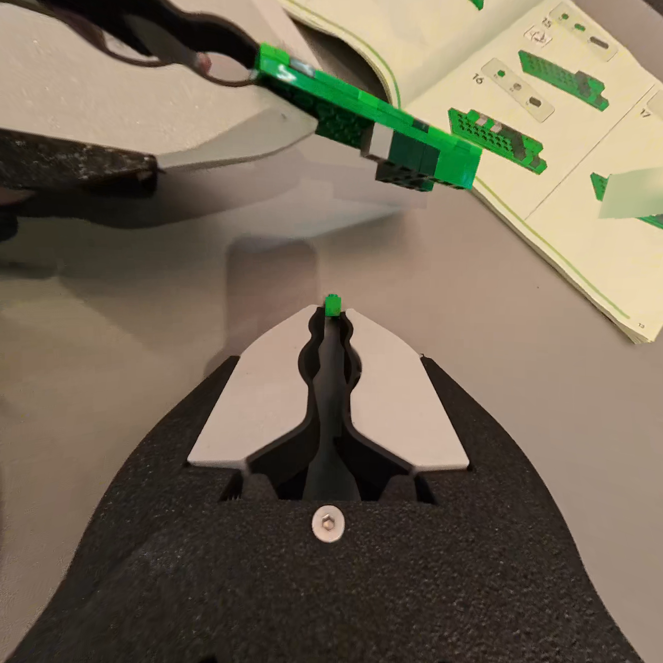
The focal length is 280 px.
Which object has the greater depth, the spot at pixel (609,496) or the spot at pixel (145,80)?
the spot at pixel (609,496)

Length of the straight line joining the spot at pixel (358,455) and the spot at pixel (609,496)?
approximately 0.164 meters

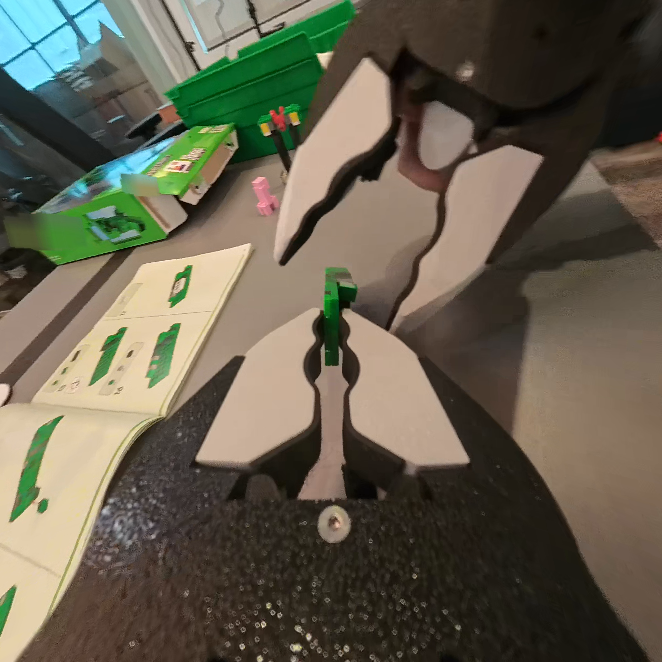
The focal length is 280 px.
Which object has the greater depth, the spot at pixel (177,446) or the spot at pixel (27,275)?
the spot at pixel (27,275)

Length of the straight line joining the spot at pixel (458,413) and the spot at pixel (323,413)?
approximately 0.108 meters

